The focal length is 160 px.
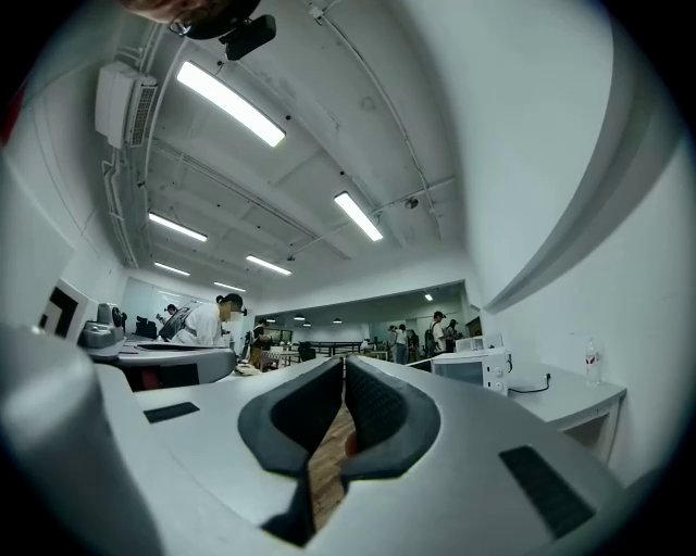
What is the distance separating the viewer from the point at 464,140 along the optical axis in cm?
101.8

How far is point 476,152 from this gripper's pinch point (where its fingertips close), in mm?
1681

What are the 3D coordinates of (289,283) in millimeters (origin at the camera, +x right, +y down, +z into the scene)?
(-2081, 387, 5911)

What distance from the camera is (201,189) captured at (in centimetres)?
232.3

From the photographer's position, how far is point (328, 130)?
5.099ft

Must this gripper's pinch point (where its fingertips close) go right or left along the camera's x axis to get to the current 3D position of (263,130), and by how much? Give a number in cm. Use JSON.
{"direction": "left", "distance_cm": 74.7}

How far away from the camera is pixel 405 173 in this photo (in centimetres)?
208.9

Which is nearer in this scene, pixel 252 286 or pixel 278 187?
pixel 278 187

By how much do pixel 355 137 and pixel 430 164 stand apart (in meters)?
1.012

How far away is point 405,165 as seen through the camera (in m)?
1.976

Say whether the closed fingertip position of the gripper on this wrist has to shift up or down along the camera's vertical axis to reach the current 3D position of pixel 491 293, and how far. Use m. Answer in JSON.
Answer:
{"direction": "down", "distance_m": 0.214}

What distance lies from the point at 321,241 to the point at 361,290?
1.553 meters

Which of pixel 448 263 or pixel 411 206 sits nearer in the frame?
pixel 411 206

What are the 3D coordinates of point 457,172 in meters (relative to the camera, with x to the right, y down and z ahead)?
(1.411, -1.289, 1.657)

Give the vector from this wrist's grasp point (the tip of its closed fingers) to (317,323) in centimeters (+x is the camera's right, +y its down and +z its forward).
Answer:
(-110.7, 185.8, 602.2)

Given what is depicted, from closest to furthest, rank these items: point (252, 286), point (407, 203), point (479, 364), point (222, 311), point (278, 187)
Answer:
point (479, 364) → point (222, 311) → point (407, 203) → point (278, 187) → point (252, 286)

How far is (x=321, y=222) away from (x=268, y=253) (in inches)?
93.40

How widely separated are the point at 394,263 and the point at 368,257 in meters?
0.755

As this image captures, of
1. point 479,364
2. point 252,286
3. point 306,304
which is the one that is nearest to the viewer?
point 479,364

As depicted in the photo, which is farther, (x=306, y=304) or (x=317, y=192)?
(x=306, y=304)

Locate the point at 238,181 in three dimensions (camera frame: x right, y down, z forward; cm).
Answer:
(-173.4, -148.6, 218.4)

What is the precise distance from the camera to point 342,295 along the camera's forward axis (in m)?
4.383

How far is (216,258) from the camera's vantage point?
16.633ft

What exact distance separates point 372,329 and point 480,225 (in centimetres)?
476.9

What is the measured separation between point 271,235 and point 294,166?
7.076 ft

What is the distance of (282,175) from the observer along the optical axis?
2178 mm

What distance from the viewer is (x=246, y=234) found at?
3748 mm
